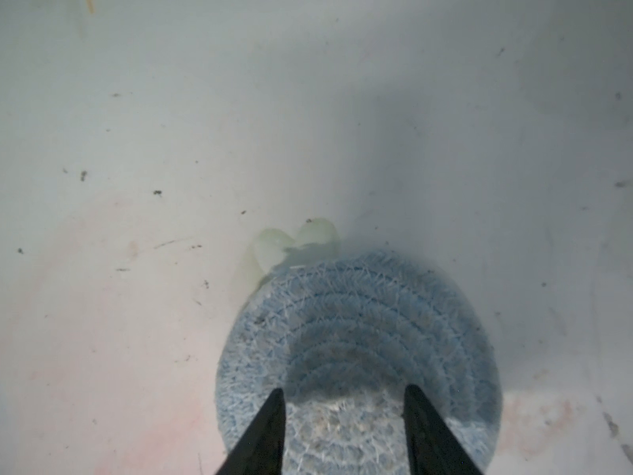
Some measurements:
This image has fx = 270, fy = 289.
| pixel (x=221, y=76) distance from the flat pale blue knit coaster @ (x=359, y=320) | 10.0 cm |
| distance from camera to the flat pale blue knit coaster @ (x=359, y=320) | 9.6 cm |
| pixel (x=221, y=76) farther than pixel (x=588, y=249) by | 2.6 cm |
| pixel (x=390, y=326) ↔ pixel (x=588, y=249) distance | 7.1 cm |
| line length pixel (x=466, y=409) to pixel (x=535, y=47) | 11.9 cm |
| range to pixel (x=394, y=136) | 9.4 cm |
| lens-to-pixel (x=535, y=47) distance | 8.3 cm |
